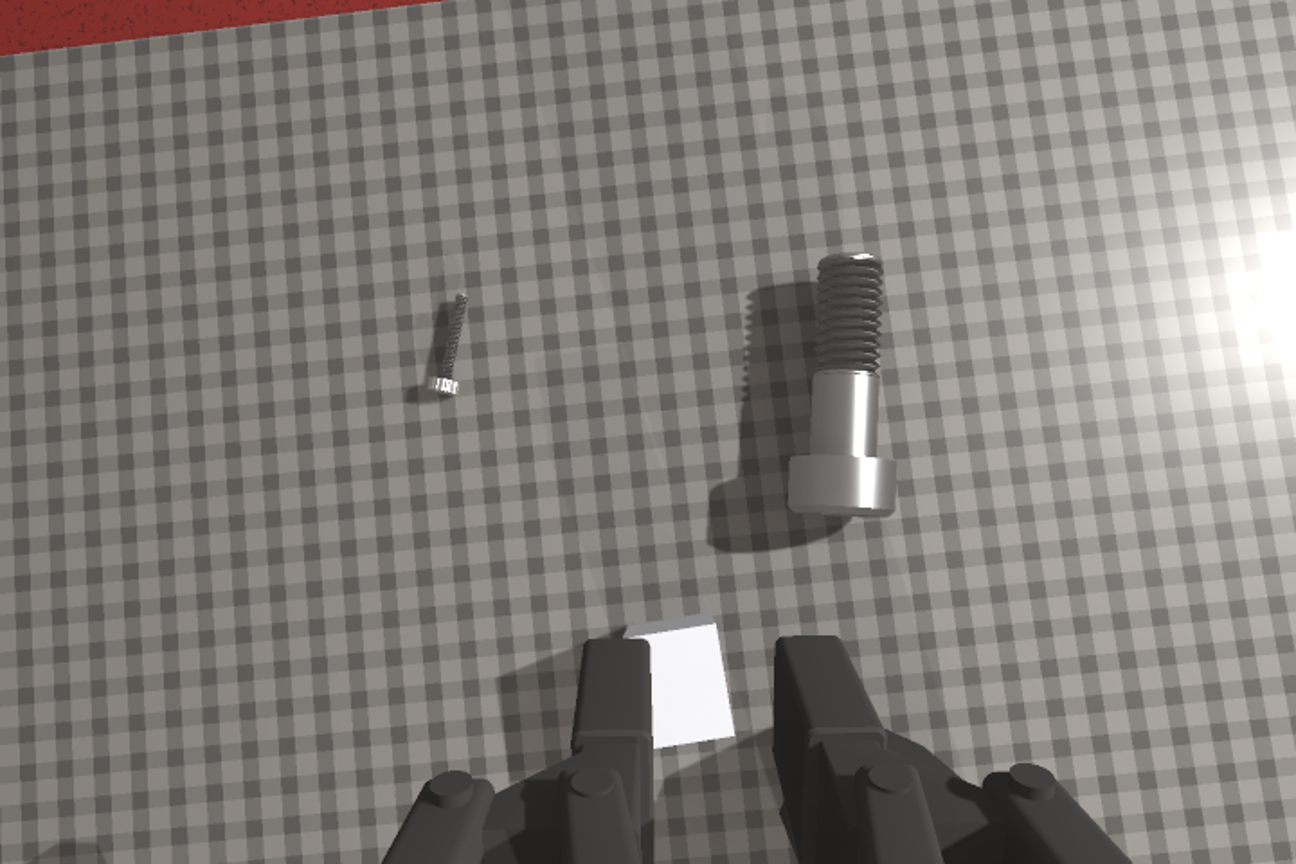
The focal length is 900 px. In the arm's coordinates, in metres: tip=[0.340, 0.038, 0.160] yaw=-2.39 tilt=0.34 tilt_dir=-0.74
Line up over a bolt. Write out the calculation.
Bolt: pixel (845, 398)
Spot straight below the gripper: (690, 612)
Error right in the image ≈ 0.045 m
Error up in the image ≈ 0.062 m
Image right, in the arm's axes = (cos(yaw), sin(yaw)) = (cos(-2.39), sin(-2.39)) = (-0.731, -0.683)
Image up, in the arm's axes = (-sin(yaw), cos(yaw)) = (0.683, -0.731)
Move = error right * image right + error up * image up = 0.045 * (-0.731, -0.683) + 0.062 * (0.683, -0.731) = (0.009, -0.076) m
Target = tip + move = (0.340, 0.038) + (0.009, -0.076) = (0.349, -0.038) m
Length of the move = sqrt(0.009^2 + (-0.076)^2) = 0.077 m
Lined up to begin with (within 0.02 m)? 0.077 >= 0.02, so no
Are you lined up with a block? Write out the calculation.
Block: pixel (686, 679)
Spot straight below the gripper: (690, 612)
Error right in the image ≈ -0.002 m
Error up in the image ≈ -0.014 m
Image right, in the arm's axes = (cos(yaw), sin(yaw)) = (cos(-2.39), sin(-2.39)) = (-0.731, -0.683)
Image up, in the arm's axes = (-sin(yaw), cos(yaw)) = (0.683, -0.731)
Move = error right * image right + error up * image up = -0.002 * (-0.731, -0.683) + (-0.014) * (0.683, -0.731) = (-0.008, 0.012) m
Target = tip + move = (0.340, 0.038) + (-0.008, 0.012) = (0.332, 0.050) m
Length of the move = sqrt((-0.008)^2 + 0.012^2) = 0.014 m
Lined up (within 0.02 m)? 0.014 < 0.02, so yes
